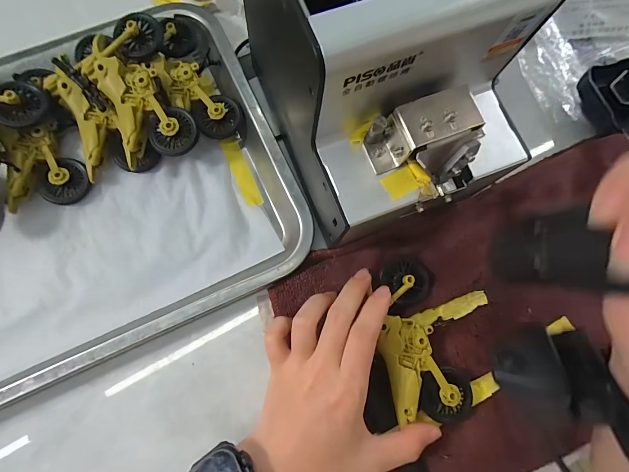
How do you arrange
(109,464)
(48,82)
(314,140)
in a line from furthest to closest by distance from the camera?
1. (48,82)
2. (109,464)
3. (314,140)

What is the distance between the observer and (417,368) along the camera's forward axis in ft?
0.754

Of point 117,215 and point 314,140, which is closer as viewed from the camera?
point 314,140

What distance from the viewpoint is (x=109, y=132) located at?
25.4 cm

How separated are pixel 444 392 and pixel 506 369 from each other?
0.077 m

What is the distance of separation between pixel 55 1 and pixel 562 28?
0.574m

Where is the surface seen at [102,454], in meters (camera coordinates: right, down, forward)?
(-0.157, 0.161, 0.223)

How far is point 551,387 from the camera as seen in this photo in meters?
0.151

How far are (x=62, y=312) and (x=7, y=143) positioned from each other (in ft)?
0.445

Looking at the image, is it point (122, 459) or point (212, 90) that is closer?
point (122, 459)

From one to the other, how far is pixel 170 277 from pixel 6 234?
132 millimetres

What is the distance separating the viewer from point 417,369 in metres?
0.230

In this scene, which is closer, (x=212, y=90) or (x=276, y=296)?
(x=276, y=296)

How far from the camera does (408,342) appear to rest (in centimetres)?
23.3

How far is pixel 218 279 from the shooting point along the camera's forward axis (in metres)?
0.249

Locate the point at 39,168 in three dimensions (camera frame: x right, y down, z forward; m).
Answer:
(-0.214, -0.052, 0.240)

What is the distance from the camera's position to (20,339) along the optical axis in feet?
0.726

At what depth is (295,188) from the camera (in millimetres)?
256

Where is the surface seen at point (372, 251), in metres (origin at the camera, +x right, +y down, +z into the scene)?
(0.045, 0.012, 0.253)

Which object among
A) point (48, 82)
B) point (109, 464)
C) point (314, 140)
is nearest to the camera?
point (314, 140)

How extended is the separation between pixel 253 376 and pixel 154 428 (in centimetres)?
8.0

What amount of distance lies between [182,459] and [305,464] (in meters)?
0.096

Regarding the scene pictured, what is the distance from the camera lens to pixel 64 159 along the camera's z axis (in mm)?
250
